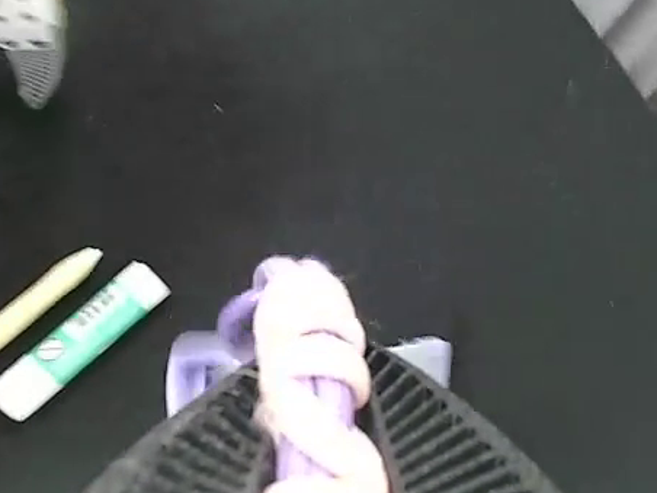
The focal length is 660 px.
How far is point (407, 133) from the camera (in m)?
0.364
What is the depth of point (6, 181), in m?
0.301
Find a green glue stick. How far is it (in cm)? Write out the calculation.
Position in the image: (137, 291)
Edges: (63, 325), (93, 360)
Span in pixels = √((93 - 63)² + (360 - 325)²) = 46 px
Actual span ≈ 2.0 cm
Depth = focal length · actual span / span in pixels = 660 · 2.0 / 46 = 28.7 cm
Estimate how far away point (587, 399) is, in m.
0.371
